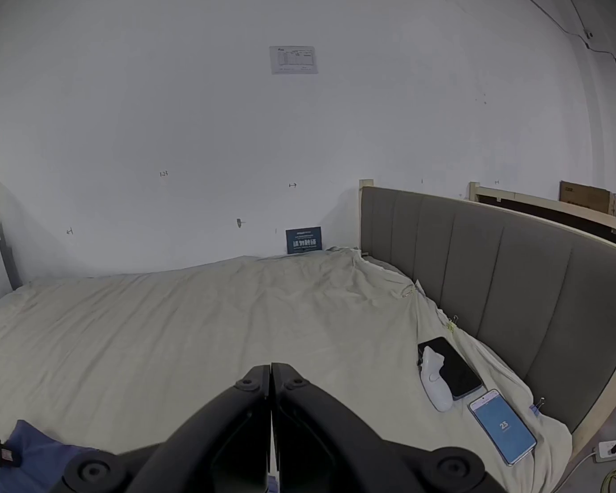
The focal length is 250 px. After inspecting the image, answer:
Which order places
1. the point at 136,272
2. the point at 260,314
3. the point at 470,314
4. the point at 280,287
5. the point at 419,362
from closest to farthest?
1. the point at 419,362
2. the point at 470,314
3. the point at 260,314
4. the point at 280,287
5. the point at 136,272

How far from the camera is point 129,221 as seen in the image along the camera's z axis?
1040 mm

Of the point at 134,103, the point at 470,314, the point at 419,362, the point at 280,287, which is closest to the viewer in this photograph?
the point at 419,362

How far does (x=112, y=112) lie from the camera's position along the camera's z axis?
0.88 m

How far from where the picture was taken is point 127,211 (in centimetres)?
102.6

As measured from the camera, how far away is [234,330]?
608 millimetres

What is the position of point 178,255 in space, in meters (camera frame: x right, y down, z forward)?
(-0.640, 0.040, 1.140)

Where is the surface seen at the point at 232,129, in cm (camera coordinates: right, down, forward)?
(-33.2, -54.7, 105.4)

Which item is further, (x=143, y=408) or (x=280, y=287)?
(x=280, y=287)

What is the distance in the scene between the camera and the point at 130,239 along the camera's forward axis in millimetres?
1060

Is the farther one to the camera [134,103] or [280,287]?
[134,103]

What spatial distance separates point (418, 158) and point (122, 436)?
160.1cm

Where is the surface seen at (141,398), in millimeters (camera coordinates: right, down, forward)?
(-321, 304, 366)

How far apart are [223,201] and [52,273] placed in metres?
1.18

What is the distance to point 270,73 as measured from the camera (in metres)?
1.02

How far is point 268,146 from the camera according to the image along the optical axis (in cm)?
111.1

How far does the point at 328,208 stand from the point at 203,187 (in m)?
0.61

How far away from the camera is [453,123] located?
1.27 m

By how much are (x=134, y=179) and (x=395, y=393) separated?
130.5 centimetres

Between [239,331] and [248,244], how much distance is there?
0.65 meters

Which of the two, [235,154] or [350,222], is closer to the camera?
[235,154]

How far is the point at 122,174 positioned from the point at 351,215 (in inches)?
46.00

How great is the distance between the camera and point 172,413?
349mm
